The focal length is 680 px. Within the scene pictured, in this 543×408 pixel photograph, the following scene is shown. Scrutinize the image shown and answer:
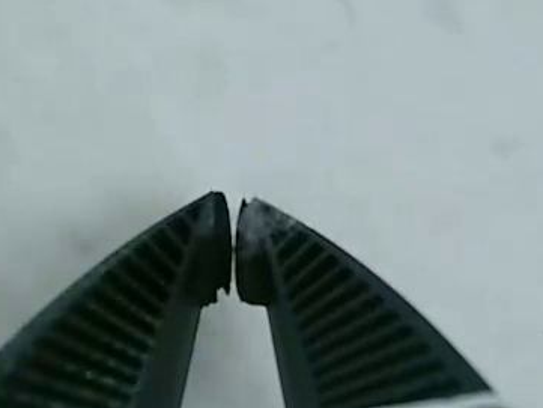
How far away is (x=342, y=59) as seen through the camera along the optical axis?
0.175 m

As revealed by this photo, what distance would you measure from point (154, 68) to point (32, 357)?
0.302 feet

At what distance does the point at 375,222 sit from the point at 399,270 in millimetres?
14

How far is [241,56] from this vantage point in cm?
17.1

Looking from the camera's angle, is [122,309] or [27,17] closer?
[122,309]

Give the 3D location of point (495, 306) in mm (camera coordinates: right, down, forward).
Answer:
(59, 26, 184)

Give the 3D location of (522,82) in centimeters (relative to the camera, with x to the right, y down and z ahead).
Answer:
(6.9, -3.3, 18.6)

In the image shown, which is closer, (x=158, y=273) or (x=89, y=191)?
(x=158, y=273)

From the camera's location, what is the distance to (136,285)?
10.8 centimetres

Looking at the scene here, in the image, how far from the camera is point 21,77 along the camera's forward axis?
0.164 meters

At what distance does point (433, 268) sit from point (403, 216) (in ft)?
0.051

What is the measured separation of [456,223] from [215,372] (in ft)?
0.238

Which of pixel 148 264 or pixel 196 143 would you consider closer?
pixel 148 264

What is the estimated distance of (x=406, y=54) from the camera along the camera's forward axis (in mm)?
179

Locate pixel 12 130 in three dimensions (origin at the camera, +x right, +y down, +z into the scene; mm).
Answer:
(-62, -18, 163)

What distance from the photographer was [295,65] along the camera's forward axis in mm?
173

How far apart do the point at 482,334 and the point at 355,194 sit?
0.161ft

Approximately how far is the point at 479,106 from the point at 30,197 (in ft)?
0.387

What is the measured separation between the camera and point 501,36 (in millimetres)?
184

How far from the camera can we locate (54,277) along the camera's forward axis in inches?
6.41

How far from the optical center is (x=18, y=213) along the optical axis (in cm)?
16.3
